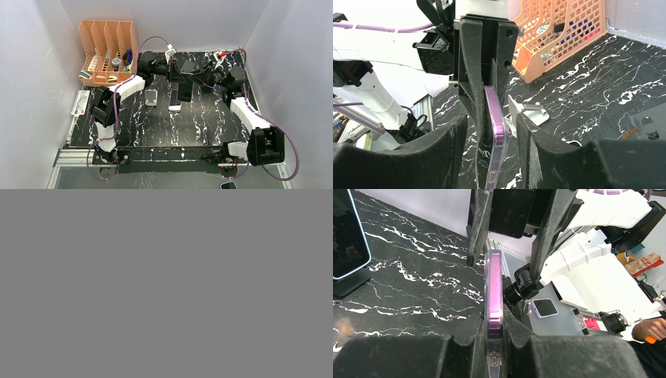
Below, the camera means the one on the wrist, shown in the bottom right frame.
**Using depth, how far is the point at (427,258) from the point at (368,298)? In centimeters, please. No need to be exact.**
18 centimeters

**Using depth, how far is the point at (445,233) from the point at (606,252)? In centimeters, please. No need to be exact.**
49 centimeters

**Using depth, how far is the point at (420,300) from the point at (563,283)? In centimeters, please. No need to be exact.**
78 centimeters

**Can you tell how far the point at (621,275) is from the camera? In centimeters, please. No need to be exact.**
201 centimeters

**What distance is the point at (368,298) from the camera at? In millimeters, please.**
327 millimeters

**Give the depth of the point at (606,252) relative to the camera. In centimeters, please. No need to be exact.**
42 centimeters

